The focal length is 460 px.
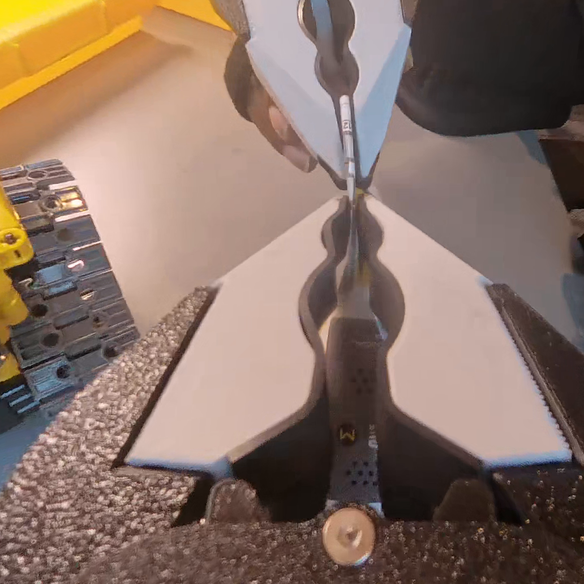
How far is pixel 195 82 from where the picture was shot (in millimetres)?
370

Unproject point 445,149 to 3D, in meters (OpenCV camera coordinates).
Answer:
(0.127, -0.118, 0.346)

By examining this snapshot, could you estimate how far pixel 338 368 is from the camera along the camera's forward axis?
0.706 ft

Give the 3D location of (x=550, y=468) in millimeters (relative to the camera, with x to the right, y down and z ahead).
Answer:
(37, 24, 61)

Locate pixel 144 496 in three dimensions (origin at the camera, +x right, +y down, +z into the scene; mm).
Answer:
(-18, 26, 66)

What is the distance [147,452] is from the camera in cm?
7.2

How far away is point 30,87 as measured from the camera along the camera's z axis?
339 mm

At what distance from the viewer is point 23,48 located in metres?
0.303

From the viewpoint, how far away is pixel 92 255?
19.2cm

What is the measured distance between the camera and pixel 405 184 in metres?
0.320

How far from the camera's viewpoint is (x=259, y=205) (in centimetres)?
30.0

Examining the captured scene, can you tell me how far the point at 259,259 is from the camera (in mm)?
109
